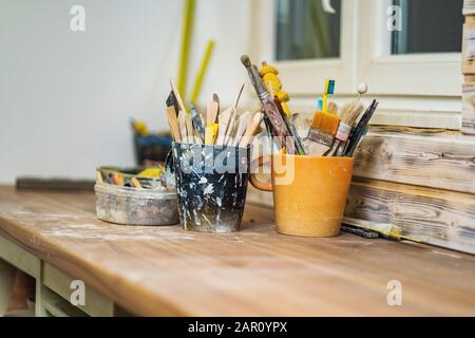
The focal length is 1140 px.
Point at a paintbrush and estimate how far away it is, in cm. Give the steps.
Pixel: (269, 108)
Opposite edges: (244, 55), (291, 153)
Size in pixels = √((291 - 244)² + (153 - 55)²) = 109 px
True size ≈ 13.2 cm
Distance from the camera = focal length × true size / size in pixels = 1140 × 13.2 / 109 = 138.1 cm
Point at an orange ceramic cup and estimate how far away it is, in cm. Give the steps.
Pixel: (307, 192)
Opposite edges: (259, 164), (343, 211)
Size in pixels = √((343 - 259)² + (211 - 164)²) = 96 px
True size ≈ 11.7 cm
Distance from the camera = focal length × true size / size in pixels = 1140 × 11.7 / 96 = 138.9 cm
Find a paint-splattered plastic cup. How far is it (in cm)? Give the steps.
Pixel: (211, 186)
Opposite edges: (207, 146), (215, 231)
Size in pixels = √((215 - 207)² + (231 - 146)²) = 85 px
True size ≈ 10.5 cm
Distance from the camera = focal length × true size / size in pixels = 1140 × 10.5 / 85 = 140.8 cm
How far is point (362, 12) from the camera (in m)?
1.601
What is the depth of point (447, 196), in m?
1.339
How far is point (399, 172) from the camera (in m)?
1.406
